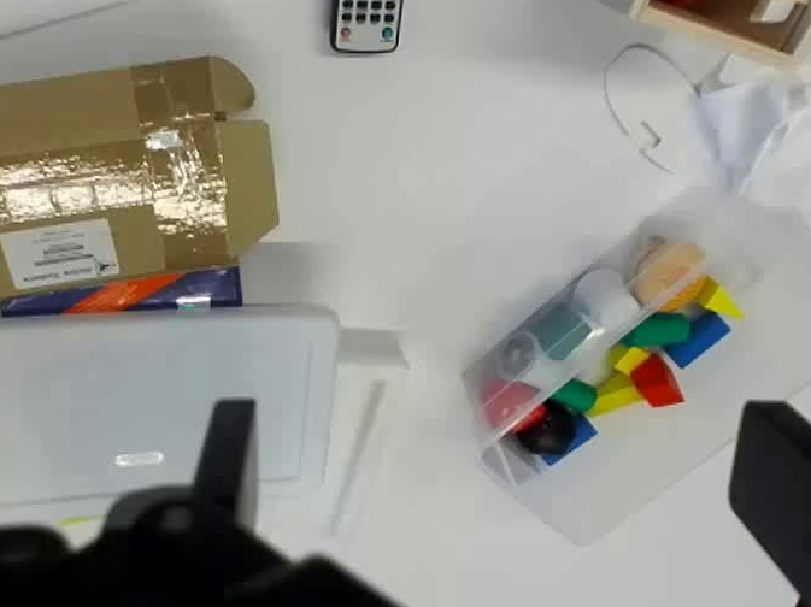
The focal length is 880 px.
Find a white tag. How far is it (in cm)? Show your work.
Pixel: (60, 254)
Edge pixels: (8, 262), (115, 245)
Apparent size = sqrt((115 - 8)^2 + (262 - 245)^2) = 108 px
Actual size: about 7.8 cm
Distance = focal length * actual size / apparent size = 880 * 7.8 / 108 = 63.6 cm
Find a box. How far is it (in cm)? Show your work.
Pixel: (71, 182)
Edge pixels: (24, 83), (53, 289)
Apparent size = sqrt((53 - 24)^2 + (289 - 83)^2) = 208 px
Actual size: about 15.3 cm
Distance = focal length * actual size / apparent size = 880 * 15.3 / 208 = 64.7 cm
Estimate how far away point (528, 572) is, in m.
1.072
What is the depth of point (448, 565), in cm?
103.7
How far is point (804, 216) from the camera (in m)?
0.836
